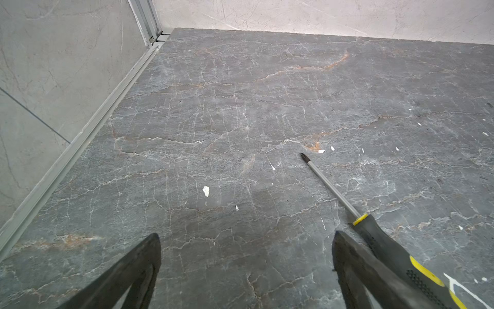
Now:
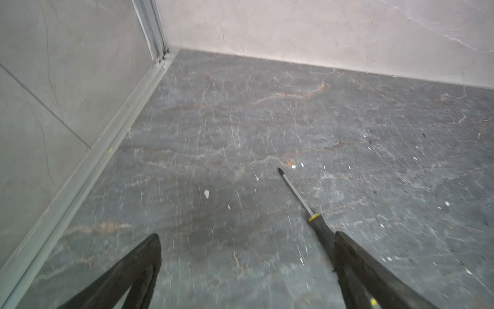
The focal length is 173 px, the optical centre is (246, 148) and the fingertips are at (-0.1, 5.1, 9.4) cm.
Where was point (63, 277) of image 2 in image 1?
out of view
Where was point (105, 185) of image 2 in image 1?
[73, 184]
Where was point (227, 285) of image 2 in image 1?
out of view
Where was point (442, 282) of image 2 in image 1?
out of view
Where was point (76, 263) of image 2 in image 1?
[21, 295]
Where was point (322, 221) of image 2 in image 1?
[376, 225]
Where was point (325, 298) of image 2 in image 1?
out of view
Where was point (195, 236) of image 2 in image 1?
[190, 251]
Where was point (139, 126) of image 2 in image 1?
[122, 111]
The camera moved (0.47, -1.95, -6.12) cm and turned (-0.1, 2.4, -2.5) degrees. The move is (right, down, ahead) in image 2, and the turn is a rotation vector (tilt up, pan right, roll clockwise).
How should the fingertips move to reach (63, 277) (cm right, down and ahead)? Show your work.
In image 1: out of view, so can't triangulate
Depth ≈ 17.1 cm
Right of the camera ≈ -18.2 cm
Down from the camera ≈ 12.0 cm
From the fingertips = (right, down, depth) - fingertips = (-18.2, 12.0, 17.1) - (-0.1, 5.1, 9.4) = (-18.1, 6.9, 7.7) cm
Between the fingers? no
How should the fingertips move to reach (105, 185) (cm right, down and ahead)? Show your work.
In image 1: (73, 184)
Lens distortion: small
Corrected for the turn = (73, 184) rotated by (0.1, -2.4, 2.5) degrees = (56, 177)
Disparity in x = 56 - 105 = -49 px
Pixels from centre = 56 - 246 = -190 px
Depth = (focal length × move right - pixels from centre × move ahead) / disparity = (173 × 0.47 - (-190) × (-6.12)) / (-49) = (81.31 - 1162.8) / (-49) = -1081.49 / (-49) = 22.1 cm
Right of the camera ≈ -18.1 cm
Down from the camera ≈ 4.4 cm
From the fingertips = (right, down, depth) - fingertips = (-18.1, 4.4, 22.1) - (-0.1, 5.1, 9.4) = (-18.0, -0.7, 12.7) cm
Between the fingers? no
